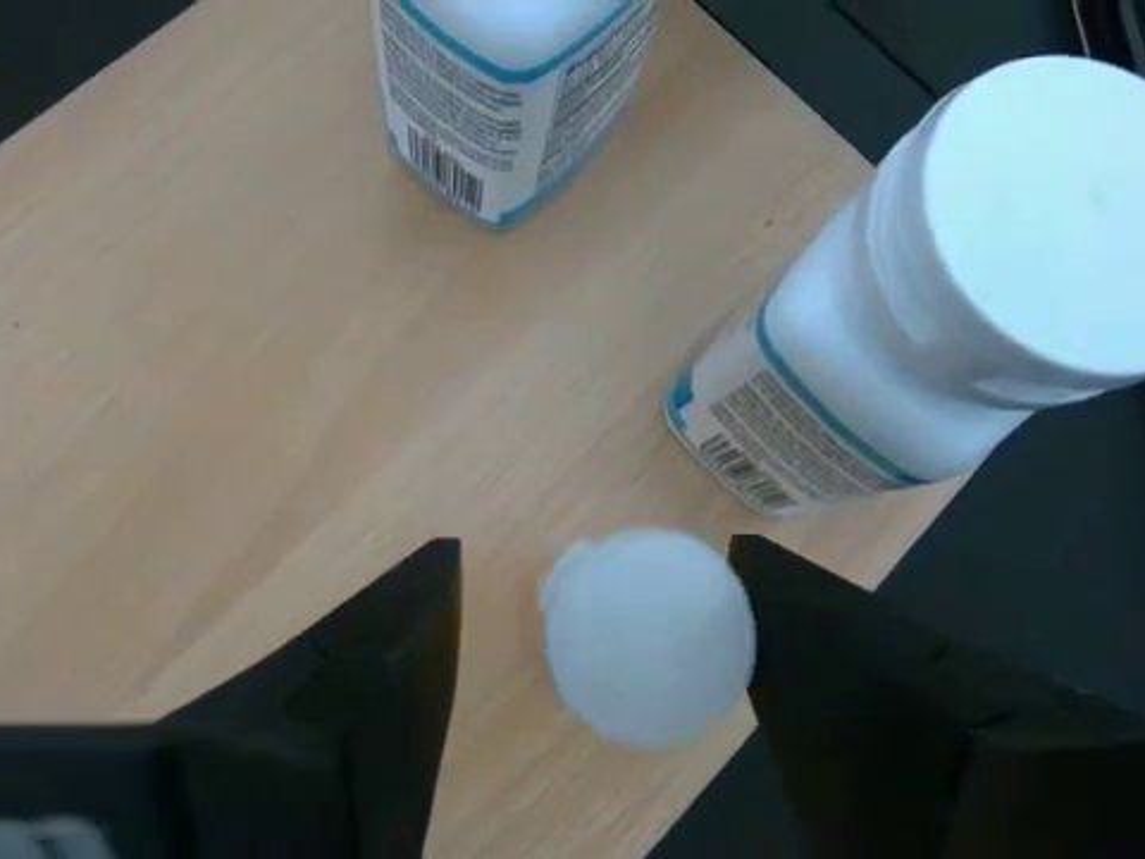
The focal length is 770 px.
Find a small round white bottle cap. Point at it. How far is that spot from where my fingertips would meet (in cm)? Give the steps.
Where the fingertips would meet: at (593, 563), depth ≈ 10.9 cm
Small round white bottle cap: at (647, 631), depth ≈ 8.9 cm
Ahead = object depth − fingertip depth = 8.9 − 10.9 = -2.0 cm
Right of the fingertips ≈ 0.4 cm
Down from the fingertips ≈ 0.4 cm
Straight-line distance = √(ahead² + right² + down²) = √((-2.0)² + 0.4² + 0.4²) = 2.1 cm
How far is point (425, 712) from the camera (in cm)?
8.3
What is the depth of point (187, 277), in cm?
16.0
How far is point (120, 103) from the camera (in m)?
0.167
